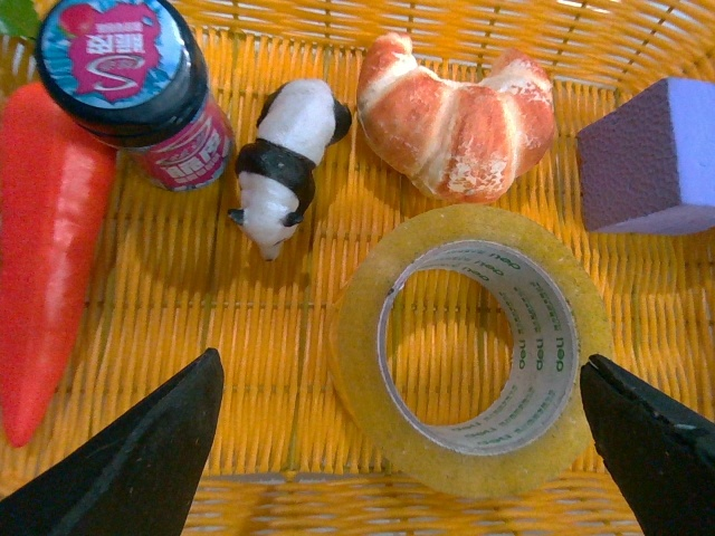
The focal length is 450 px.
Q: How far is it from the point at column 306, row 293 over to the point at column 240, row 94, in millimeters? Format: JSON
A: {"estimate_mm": 103}
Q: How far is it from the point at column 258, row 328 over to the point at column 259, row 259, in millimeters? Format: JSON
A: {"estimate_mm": 32}
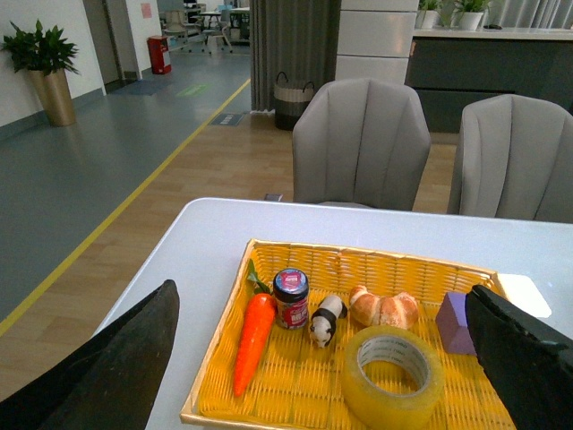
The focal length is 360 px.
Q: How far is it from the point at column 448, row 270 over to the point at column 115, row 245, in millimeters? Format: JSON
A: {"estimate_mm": 1750}
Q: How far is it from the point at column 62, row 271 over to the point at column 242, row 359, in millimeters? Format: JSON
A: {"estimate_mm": 1611}
